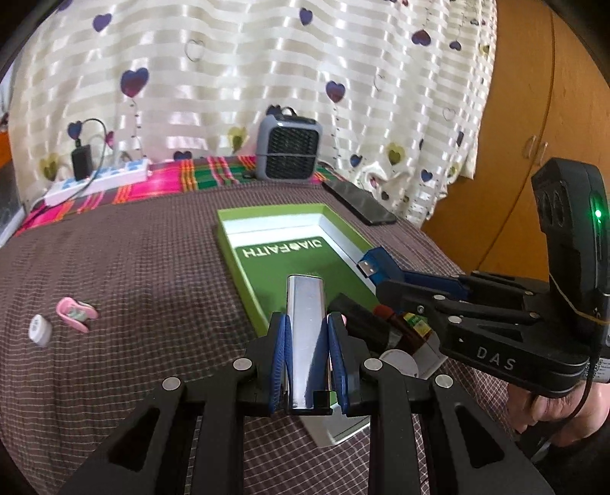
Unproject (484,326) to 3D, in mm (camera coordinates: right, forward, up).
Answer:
(81, 79, -30)

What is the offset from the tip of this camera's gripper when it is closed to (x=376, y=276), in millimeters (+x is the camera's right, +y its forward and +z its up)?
(50, 26, 23)

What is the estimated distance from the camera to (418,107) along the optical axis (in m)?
0.544

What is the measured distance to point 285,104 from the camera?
0.466 metres

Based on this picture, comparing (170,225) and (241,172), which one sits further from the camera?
(241,172)

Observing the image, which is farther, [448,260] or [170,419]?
[448,260]

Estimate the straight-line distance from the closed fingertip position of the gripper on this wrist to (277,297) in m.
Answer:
0.087

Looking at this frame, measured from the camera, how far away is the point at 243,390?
0.222ft

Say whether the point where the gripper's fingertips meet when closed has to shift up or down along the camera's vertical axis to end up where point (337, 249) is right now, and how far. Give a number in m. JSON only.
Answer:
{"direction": "up", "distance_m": 0.046}

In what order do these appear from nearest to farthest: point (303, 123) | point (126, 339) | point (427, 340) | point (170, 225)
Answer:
1. point (126, 339)
2. point (427, 340)
3. point (170, 225)
4. point (303, 123)

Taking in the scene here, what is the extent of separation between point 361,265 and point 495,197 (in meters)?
0.895

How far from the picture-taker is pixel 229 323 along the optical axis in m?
0.185

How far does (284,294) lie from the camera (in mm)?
218

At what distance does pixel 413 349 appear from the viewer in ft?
0.575

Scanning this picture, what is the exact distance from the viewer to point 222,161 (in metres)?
0.483

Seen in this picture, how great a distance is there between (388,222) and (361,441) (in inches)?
13.35

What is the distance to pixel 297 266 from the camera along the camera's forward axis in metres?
0.254

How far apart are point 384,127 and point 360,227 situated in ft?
1.532

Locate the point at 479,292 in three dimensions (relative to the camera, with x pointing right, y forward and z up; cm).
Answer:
(12.0, 12.7, -2.3)

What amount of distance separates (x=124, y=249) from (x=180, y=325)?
0.445 feet

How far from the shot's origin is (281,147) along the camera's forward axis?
0.373 m

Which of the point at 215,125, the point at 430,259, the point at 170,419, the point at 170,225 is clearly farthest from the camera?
the point at 215,125

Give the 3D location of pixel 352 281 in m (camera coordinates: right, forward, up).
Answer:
(0.053, 0.253, -0.025)

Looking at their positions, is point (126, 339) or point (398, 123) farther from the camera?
point (398, 123)

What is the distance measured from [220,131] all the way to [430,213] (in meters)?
0.840

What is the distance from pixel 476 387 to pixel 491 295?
12.2 centimetres

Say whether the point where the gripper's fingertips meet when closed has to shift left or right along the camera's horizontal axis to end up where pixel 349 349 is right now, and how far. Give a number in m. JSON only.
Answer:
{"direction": "right", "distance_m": 0.019}
